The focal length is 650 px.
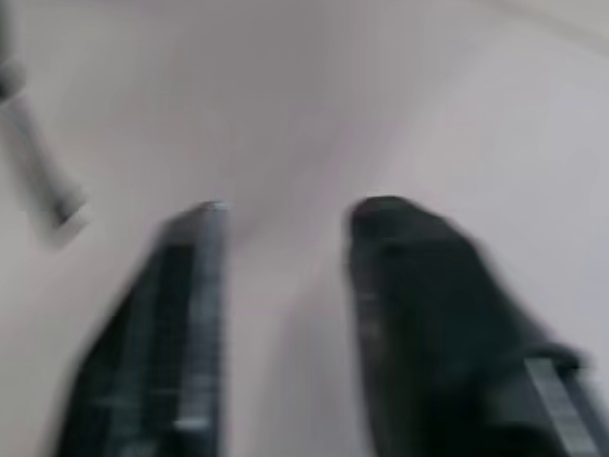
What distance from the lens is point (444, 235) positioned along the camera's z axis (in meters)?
0.081

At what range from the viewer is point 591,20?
182 millimetres

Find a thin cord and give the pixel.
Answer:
(13, 104)

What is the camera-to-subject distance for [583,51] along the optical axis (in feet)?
0.567

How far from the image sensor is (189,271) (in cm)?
7.4

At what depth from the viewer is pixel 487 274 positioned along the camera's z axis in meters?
0.077

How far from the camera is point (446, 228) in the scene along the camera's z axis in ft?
0.273
